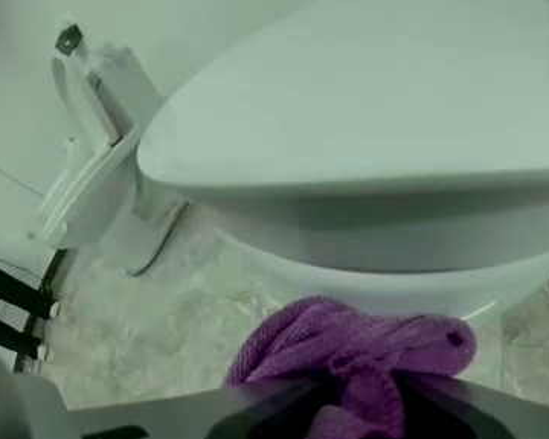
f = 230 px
further back: the spot at pixel column 151, row 305 or the spot at pixel column 185, row 331:
spot at pixel column 151, row 305
the spot at pixel column 199, row 220 depth value (centimetres):
102.6
d_depth(the spot at pixel column 211, row 313, the spot at pixel column 224, row 369) (centimetres):
13.4
sensor-to-spot at pixel column 156, row 334 distance (centimetres):
74.6
the spot at pixel column 185, row 331–the spot at pixel column 156, row 334 distance (centimetres):
14.6
